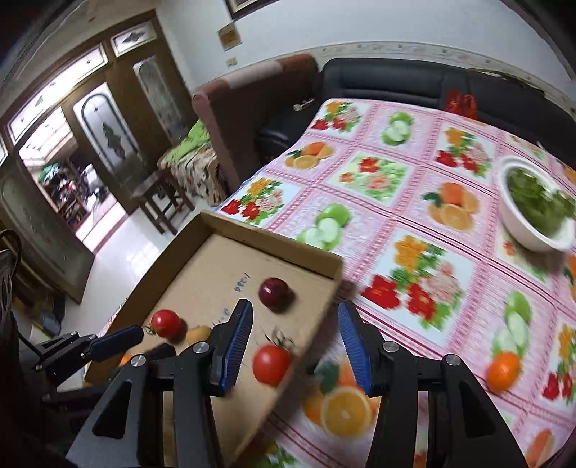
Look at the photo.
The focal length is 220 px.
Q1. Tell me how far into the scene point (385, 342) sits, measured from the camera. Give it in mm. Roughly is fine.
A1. 78

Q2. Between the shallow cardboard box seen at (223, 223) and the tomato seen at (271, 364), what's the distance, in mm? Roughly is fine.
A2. 173

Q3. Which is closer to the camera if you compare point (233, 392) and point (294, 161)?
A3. point (233, 392)

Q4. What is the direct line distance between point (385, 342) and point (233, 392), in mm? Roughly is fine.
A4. 152

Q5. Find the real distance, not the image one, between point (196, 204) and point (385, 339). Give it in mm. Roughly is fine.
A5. 2043

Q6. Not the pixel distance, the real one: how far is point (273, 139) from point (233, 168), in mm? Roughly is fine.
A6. 317

